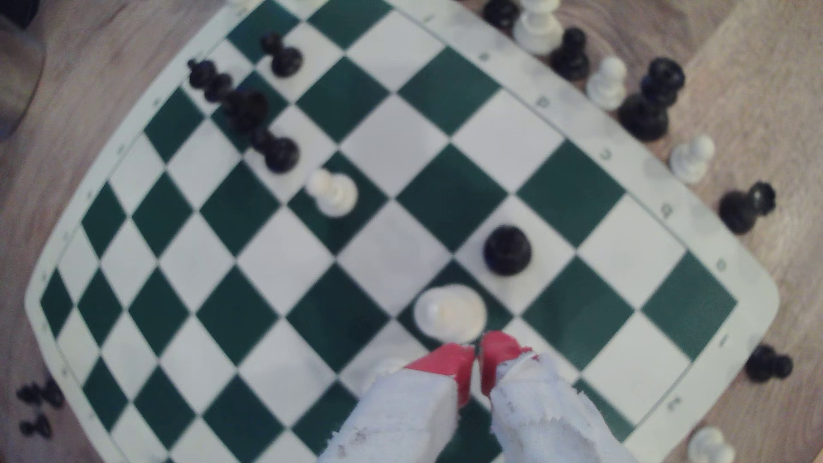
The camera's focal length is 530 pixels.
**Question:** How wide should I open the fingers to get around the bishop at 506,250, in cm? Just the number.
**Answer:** 1.9

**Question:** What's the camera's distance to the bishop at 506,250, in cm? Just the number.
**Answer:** 19.8

